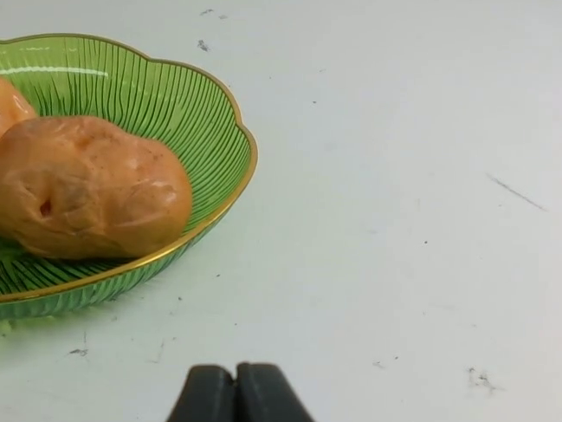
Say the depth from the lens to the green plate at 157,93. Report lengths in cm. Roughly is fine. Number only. 46
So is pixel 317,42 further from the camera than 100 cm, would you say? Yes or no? no
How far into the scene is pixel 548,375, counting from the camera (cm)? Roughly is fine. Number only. 33
